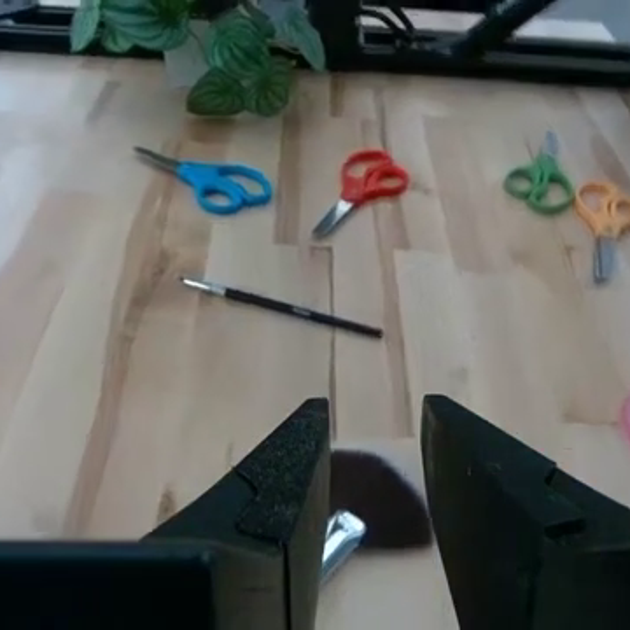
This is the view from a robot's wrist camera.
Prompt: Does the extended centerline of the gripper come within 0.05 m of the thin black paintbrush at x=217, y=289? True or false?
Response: false

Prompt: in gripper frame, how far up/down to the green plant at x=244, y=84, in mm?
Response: up: 79 mm

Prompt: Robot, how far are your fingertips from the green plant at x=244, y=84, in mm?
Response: 437 mm

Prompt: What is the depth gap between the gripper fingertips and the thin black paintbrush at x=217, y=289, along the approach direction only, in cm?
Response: 26.0 cm

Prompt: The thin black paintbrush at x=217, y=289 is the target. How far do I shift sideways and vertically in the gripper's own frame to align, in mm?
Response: left: 82 mm, then down: 53 mm

